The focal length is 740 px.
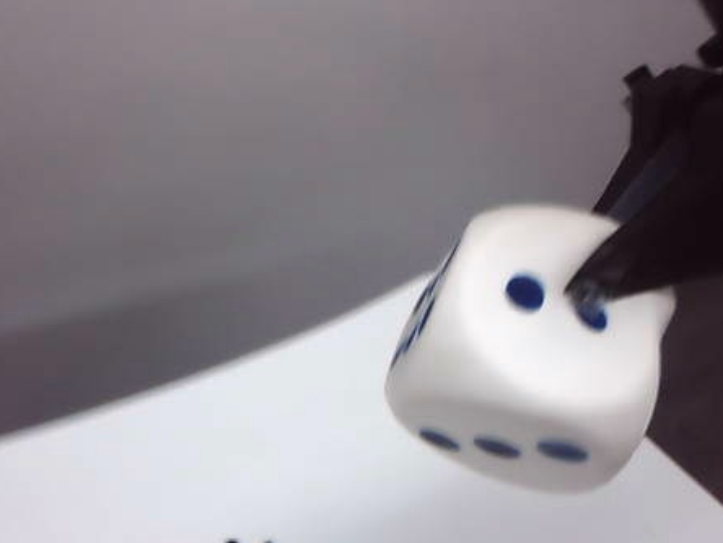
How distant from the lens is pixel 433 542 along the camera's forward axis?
1.688 feet

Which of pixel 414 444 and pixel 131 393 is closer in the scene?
pixel 414 444

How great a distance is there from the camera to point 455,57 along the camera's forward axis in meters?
1.010

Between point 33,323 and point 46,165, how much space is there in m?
0.218

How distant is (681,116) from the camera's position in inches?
10.48

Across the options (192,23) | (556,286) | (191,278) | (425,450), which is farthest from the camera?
(191,278)

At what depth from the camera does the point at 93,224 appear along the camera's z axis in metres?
0.831

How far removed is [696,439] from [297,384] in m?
1.325

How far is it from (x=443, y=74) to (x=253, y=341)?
0.485 meters

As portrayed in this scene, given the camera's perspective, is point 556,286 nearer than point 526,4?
Yes

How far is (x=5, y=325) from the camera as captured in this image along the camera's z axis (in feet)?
2.776

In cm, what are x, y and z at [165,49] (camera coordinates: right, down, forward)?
(-20.2, -22.8, 75.1)

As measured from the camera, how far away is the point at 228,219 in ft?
3.118

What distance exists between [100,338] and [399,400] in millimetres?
763

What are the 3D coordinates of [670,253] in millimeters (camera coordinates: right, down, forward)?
(102, -6, 252)

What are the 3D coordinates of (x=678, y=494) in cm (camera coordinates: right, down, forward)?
(25.8, 18.2, 62.3)

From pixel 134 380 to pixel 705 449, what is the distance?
1.225m

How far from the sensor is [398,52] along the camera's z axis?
943 mm

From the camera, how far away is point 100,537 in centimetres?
44.2

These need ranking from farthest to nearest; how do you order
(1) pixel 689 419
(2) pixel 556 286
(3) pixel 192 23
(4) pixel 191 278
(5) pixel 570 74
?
(1) pixel 689 419
(5) pixel 570 74
(4) pixel 191 278
(3) pixel 192 23
(2) pixel 556 286

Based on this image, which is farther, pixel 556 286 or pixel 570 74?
pixel 570 74

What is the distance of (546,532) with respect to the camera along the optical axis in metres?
0.550

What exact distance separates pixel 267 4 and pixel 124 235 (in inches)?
12.36
